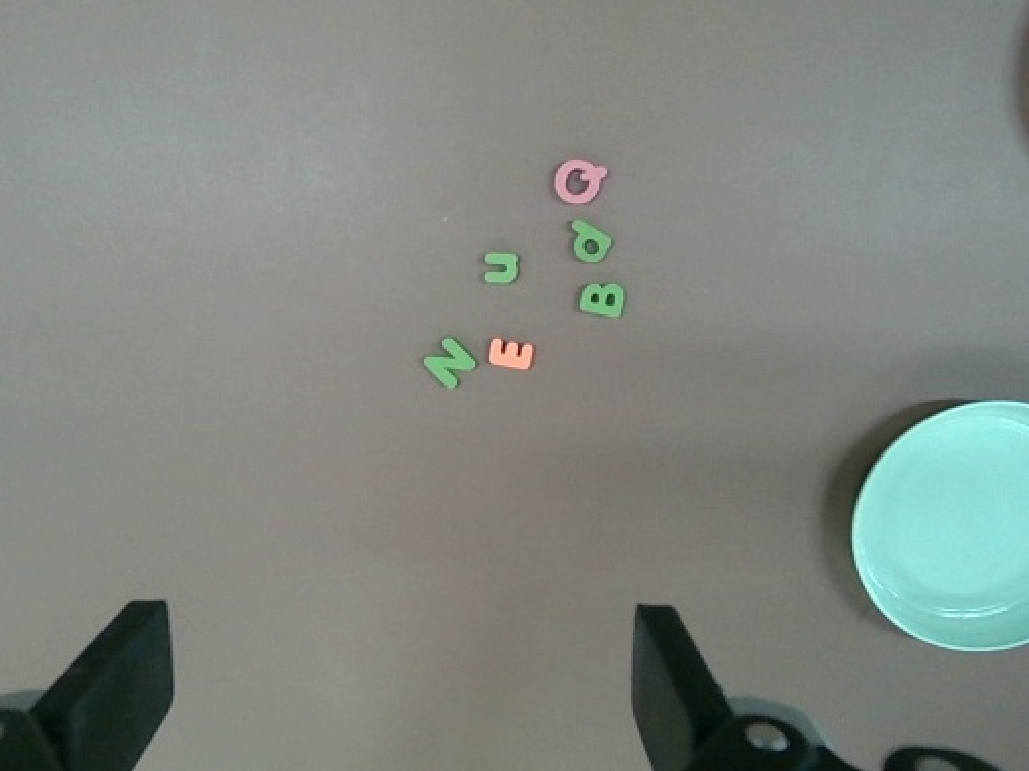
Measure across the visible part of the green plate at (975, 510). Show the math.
True span ≈ 19.4 cm
Edges: (973, 404), (973, 650)
Span in pixels = 650 − 404 = 246 px
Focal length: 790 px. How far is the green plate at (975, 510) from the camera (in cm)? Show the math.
Depth = focal length × true span / span in pixels = 790 × 19.4 / 246 = 62.3 cm
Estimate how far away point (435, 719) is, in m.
0.664
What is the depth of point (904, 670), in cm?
63.7
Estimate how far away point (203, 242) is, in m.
0.616
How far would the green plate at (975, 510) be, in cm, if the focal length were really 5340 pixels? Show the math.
Depth = focal length × true span / span in pixels = 5340 × 19.4 / 246 = 421.1 cm
